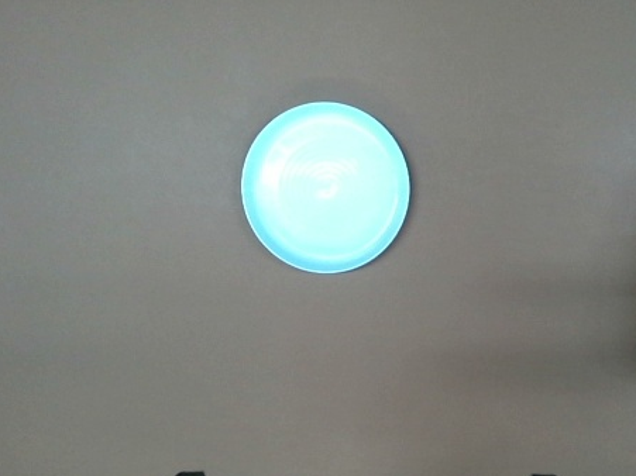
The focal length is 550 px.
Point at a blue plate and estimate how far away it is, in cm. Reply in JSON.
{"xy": [327, 179], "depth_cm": 60.6}
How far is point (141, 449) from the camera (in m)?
0.670
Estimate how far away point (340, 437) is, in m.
0.661
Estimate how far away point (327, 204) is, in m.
0.610
